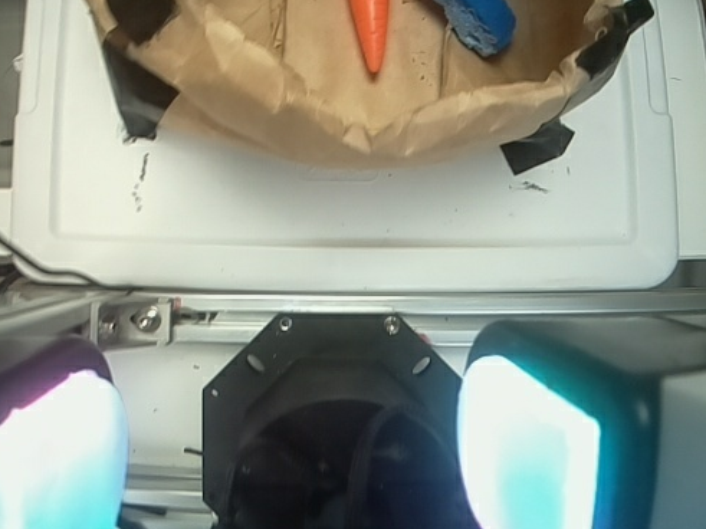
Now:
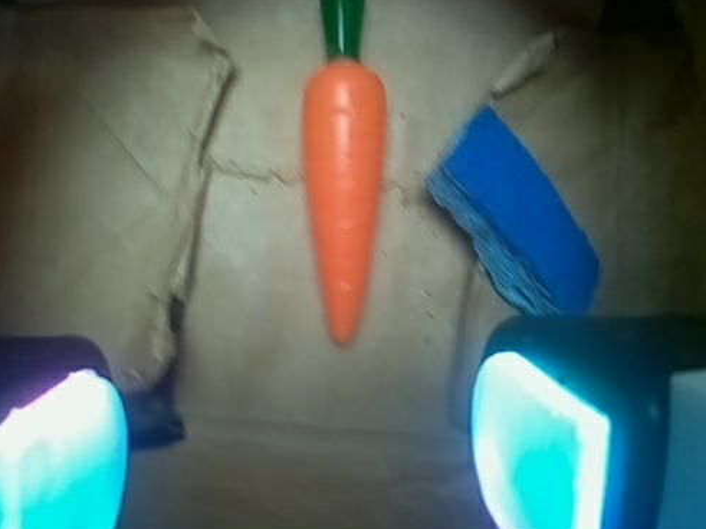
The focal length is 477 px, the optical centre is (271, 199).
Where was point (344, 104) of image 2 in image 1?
out of view
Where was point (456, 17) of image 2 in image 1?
out of view
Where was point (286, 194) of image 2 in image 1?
out of view
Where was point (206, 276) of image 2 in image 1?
[290, 47]
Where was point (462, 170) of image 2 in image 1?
out of view
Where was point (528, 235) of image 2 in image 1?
out of view
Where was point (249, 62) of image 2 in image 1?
out of view
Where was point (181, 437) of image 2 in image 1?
hidden
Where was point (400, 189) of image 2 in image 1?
out of view
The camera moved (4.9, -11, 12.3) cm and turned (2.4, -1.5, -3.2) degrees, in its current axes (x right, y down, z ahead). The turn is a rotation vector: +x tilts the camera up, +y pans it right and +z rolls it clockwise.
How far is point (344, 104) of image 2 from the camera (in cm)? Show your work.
Match in image 1: out of view, so can't triangulate
Estimated depth ≈ 16.0 cm
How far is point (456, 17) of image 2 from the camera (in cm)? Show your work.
Match in image 1: out of view, so can't triangulate
Estimated depth ≈ 18.0 cm
